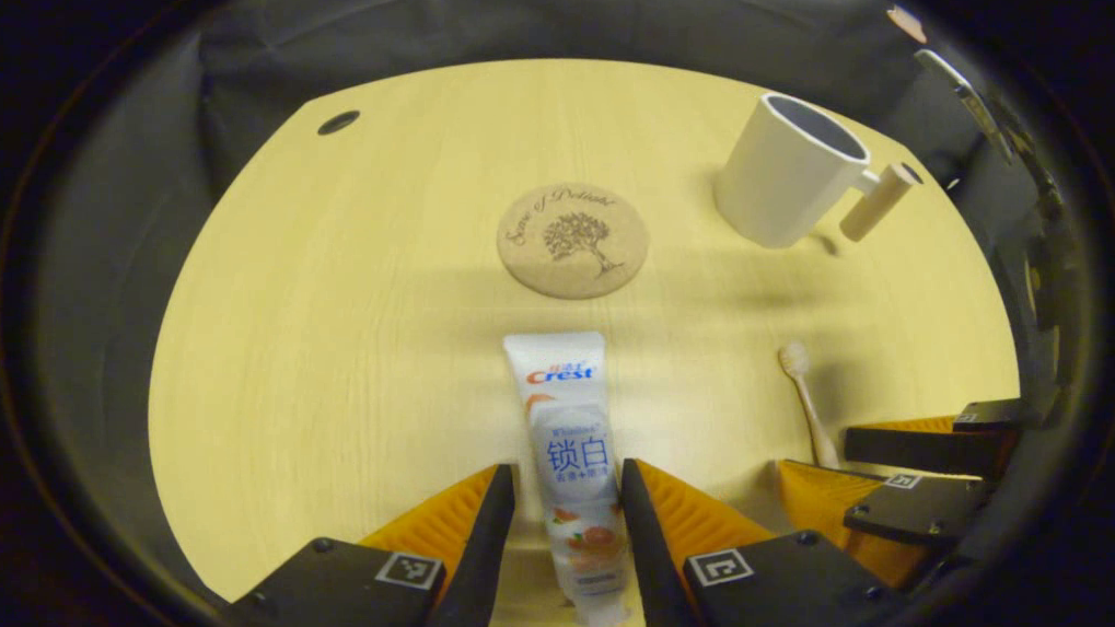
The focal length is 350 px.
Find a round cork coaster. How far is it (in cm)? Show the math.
Location: (570, 235)
Endpoints: (497, 241), (648, 241)
Size in the image = 648 - 497 = 151 px
Real size ≈ 9.0 cm
Distance from the camera = focal length × real size / size in the image = 350 × 9.0 / 151 = 20.9 cm
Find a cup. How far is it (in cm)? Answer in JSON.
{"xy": [799, 159], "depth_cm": 13.9}
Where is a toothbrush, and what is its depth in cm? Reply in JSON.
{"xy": [794, 358], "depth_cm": 17.3}
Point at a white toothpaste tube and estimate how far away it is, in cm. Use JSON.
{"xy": [556, 358], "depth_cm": 15.8}
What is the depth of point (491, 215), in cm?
21.1
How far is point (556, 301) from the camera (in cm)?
18.6
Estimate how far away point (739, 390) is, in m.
0.168
